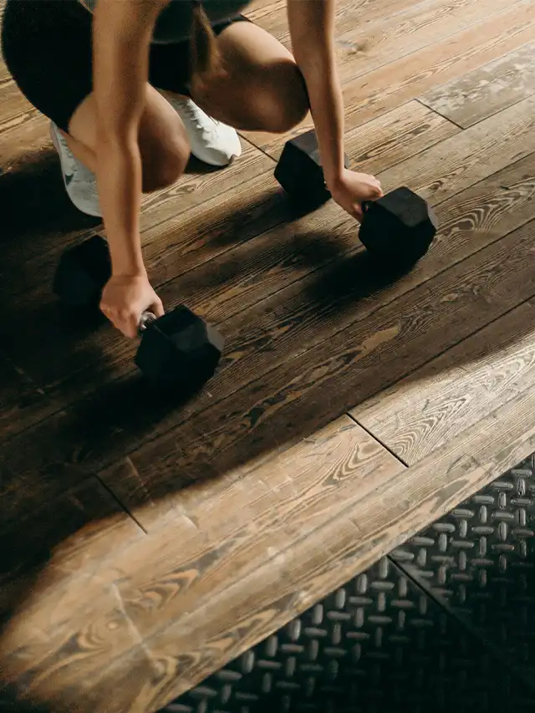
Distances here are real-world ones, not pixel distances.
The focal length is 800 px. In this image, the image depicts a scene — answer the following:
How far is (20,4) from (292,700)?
123cm

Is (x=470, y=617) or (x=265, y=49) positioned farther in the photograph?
(x=265, y=49)

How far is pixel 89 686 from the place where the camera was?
1065 mm

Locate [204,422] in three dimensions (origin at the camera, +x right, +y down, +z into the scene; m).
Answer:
(-0.11, 0.11, 1.36)

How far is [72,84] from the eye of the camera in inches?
54.9

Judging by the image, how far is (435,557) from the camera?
1198 millimetres

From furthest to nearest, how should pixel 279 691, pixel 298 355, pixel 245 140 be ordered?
pixel 245 140
pixel 298 355
pixel 279 691

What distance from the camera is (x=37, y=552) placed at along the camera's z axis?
1.20m

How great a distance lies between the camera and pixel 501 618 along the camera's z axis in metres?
1.13

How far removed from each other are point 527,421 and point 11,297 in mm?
990

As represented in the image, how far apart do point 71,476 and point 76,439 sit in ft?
0.24

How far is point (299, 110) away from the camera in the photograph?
1585 millimetres

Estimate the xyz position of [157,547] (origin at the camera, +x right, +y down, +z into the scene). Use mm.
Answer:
(-166, 289, 1204)

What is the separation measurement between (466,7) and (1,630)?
6.51 ft

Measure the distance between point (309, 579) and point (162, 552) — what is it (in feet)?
0.73

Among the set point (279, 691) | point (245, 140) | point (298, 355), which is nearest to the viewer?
point (279, 691)

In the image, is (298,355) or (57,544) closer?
(57,544)

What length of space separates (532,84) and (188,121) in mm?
876

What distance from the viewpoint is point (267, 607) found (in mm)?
1141

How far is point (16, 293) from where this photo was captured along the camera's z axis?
1.57 meters

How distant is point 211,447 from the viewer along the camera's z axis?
4.35ft

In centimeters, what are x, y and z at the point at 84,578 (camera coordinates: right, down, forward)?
(-27, 33, 117)

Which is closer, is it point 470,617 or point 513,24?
point 470,617
